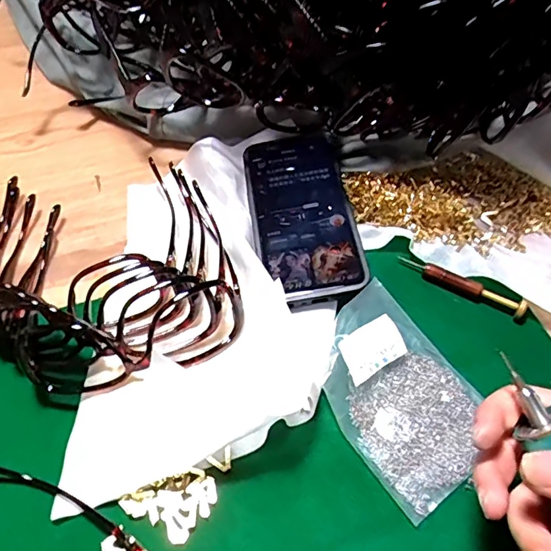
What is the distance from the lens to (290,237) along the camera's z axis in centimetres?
38.4

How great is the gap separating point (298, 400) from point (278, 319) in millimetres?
54

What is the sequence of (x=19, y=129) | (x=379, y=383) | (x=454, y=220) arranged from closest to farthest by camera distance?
(x=379, y=383) → (x=454, y=220) → (x=19, y=129)

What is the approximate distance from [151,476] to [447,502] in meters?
0.17

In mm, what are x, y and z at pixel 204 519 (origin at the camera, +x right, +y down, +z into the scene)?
(-40, 137, 279)

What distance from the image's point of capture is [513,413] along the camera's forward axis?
237mm

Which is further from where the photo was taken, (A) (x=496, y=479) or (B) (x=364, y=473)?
(B) (x=364, y=473)

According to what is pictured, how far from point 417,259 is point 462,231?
0.159 feet

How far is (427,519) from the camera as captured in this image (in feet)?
0.94

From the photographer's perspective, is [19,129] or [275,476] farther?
[19,129]

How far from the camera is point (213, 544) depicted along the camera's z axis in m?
0.27

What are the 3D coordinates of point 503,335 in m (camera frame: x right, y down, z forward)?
(0.168, 0.044, 0.364)

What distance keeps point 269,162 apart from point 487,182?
197 mm

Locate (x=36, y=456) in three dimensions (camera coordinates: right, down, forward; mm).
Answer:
(-143, 108, 298)

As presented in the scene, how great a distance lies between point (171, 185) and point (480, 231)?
0.842ft

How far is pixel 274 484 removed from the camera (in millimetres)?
293

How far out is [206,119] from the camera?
44.4cm

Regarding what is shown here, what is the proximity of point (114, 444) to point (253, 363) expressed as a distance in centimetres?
9.6

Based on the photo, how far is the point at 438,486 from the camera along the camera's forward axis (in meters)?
0.29

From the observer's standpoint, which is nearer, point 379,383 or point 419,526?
point 419,526

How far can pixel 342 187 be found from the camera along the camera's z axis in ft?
1.36

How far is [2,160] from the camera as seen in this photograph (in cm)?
44.6

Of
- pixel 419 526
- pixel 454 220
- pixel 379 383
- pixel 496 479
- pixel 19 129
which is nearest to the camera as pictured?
pixel 496 479
